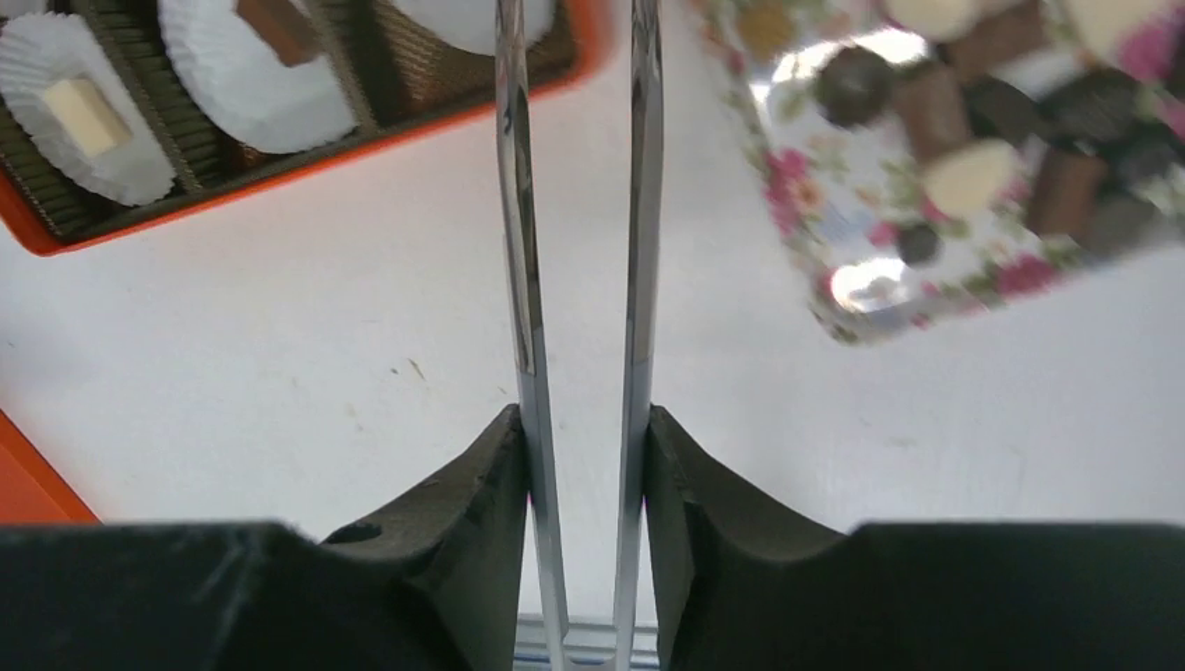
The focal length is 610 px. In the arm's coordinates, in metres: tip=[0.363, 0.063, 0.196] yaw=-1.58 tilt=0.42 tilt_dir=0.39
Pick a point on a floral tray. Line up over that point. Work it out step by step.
Floral tray: pixel (846, 195)
Where the gripper would land: (653, 210)
Gap right in the picture ≈ 0.090 m
Gap up in the picture ≈ 0.013 m
Picture right, in the arm's axes = (cos(yaw), sin(yaw)) = (cos(-1.58), sin(-1.58)) = (-0.009, -1.000)
Picture up, in the arm's axes = (-sin(yaw), cos(yaw)) = (1.000, -0.009)
Move = gap right × picture right + gap up × picture up = 0.090 × (-0.009, -1.000) + 0.013 × (1.000, -0.009) = (0.012, -0.090) m
Target = tip + move = (0.363, 0.063) + (0.012, -0.090) = (0.375, -0.027) m
Distance to move = √(0.012² + (-0.090)²) = 0.091 m
Lined up to begin with (within 0.02 m)? 0.091 ≥ 0.02, so no
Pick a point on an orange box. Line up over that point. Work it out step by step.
Orange box: pixel (38, 243)
Where the gripper would land: (653, 210)
Gap right in the picture ≈ -0.319 m
Gap up in the picture ≈ -0.015 m
Picture right, in the arm's axes = (cos(yaw), sin(yaw)) = (cos(-1.58), sin(-1.58)) = (-0.009, -1.000)
Picture up, in the arm's axes = (-sin(yaw), cos(yaw)) = (1.000, -0.009)
Move = gap right × picture right + gap up × picture up = -0.319 × (-0.009, -1.000) + (-0.015) × (1.000, -0.009) = (-0.012, 0.319) m
Target = tip + move = (0.363, 0.063) + (-0.012, 0.319) = (0.351, 0.382) m
Distance to move = √((-0.012)² + 0.319²) = 0.319 m
Lined up to begin with (within 0.02 m)? 0.319 ≥ 0.02, so no
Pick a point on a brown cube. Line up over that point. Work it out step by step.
Brown cube: pixel (289, 27)
Where the gripper would land: (653, 210)
Gap right in the picture ≈ -0.166 m
Gap up in the picture ≈ 0.084 m
Picture right, in the arm's axes = (cos(yaw), sin(yaw)) = (cos(-1.58), sin(-1.58)) = (-0.009, -1.000)
Picture up, in the arm's axes = (-sin(yaw), cos(yaw)) = (1.000, -0.009)
Move = gap right × picture right + gap up × picture up = -0.166 × (-0.009, -1.000) + 0.084 × (1.000, -0.009) = (0.085, 0.165) m
Target = tip + move = (0.363, 0.063) + (0.085, 0.165) = (0.448, 0.228) m
Distance to move = √(0.085² + 0.165²) = 0.186 m
Lined up to begin with (within 0.02 m)? 0.186 ≥ 0.02, so no
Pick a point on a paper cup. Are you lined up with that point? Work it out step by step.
Paper cup: pixel (51, 52)
Where the gripper would land: (653, 210)
Gap right in the picture ≈ -0.309 m
Gap up in the picture ≈ 0.074 m
Picture right, in the arm's axes = (cos(yaw), sin(yaw)) = (cos(-1.58), sin(-1.58)) = (-0.009, -1.000)
Picture up, in the arm's axes = (-sin(yaw), cos(yaw)) = (1.000, -0.009)
Move = gap right × picture right + gap up × picture up = -0.309 × (-0.009, -1.000) + 0.074 × (1.000, -0.009) = (0.077, 0.308) m
Target = tip + move = (0.363, 0.063) + (0.077, 0.308) = (0.440, 0.371) m
Distance to move = √(0.077² + 0.308²) = 0.317 m
Lined up (within 0.02 m)? 0.317 ≥ 0.02, so no
